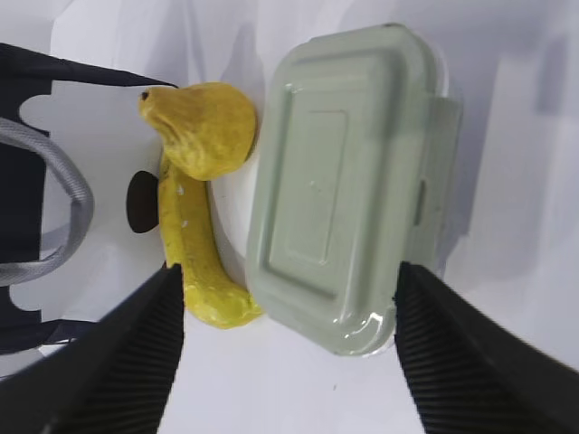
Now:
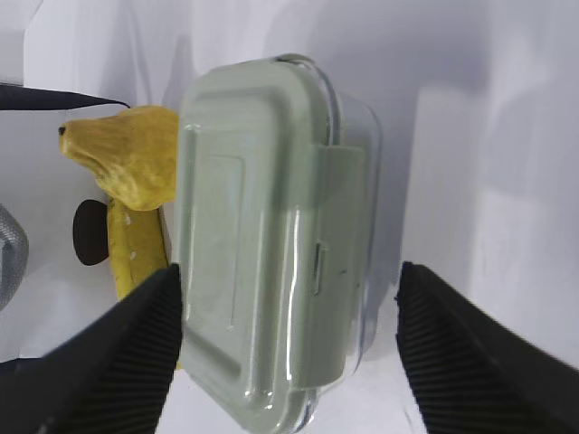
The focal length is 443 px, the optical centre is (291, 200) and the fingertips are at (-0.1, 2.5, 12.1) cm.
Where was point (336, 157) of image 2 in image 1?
[443, 107]
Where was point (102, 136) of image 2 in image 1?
[179, 104]
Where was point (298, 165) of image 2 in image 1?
[409, 112]
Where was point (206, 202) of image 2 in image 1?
[302, 152]
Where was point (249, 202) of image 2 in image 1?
[353, 148]
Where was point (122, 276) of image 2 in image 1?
[174, 242]
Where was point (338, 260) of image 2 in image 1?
[435, 199]
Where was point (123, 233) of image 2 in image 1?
[177, 202]
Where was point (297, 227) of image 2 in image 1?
[405, 165]
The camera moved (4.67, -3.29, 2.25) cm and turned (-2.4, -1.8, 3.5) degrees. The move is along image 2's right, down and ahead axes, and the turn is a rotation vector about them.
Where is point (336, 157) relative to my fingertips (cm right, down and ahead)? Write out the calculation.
In image 1: (443, 107)
Lens distortion: small
Corrected for the turn = (443, 107) rotated by (2.4, 1.8, -3.5) degrees = (454, 77)
Disparity in x = 454 - 336 = 118 px
Pixels from centre = 454 - 291 = 163 px
Depth = (focal length * move right - pixels from centre * move ahead) / disparity = (443 * 4.67 - 163 * 2.25) / 118 = (2068.81 - 366.75) / 118 = 1702.06 / 118 = 14.4 cm
Right of the camera = (x - centre x) * depth / focal length = (336 - 291) * 14.4 / 443 = 1.5 cm
Down from the camera = (y - centre y) * depth / focal length = (157 - 200) * 14.4 / 443 = -1.4 cm
From the fingertips = (right, down, depth) - fingertips = (1.5, -1.4, 14.4) - (-0.1, 2.5, 12.1) = (1.6, -3.9, 2.3) cm
Is that point where the fingertips would close? no
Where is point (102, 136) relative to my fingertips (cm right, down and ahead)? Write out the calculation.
In image 1: (179, 104)
Lens distortion: small
Corrected for the turn = (179, 104) rotated by (2.4, 1.8, -3.5) degrees = (186, 92)
Disparity in x = 186 - 102 = 84 px
Pixels from centre = 186 - 291 = -105 px
Depth = (focal length * move right - pixels from centre * move ahead) / disparity = (443 * 4.67 - (-105) * 2.25) / 84 = (2068.81 - (-236.25)) / 84 = 2305.06 / 84 = 27.4 cm
Right of the camera = (x - centre x) * depth / focal length = (102 - 291) * 27.4 / 443 = -11.7 cm
Down from the camera = (y - centre y) * depth / focal length = (136 - 200) * 27.4 / 443 = -4.0 cm
From the fingertips = (right, down, depth) - fingertips = (-11.7, -4.0, 27.4) - (-0.1, 2.5, 12.1) = (-11.6, -6.5, 15.3) cm
Is that point where the fingertips would close? no
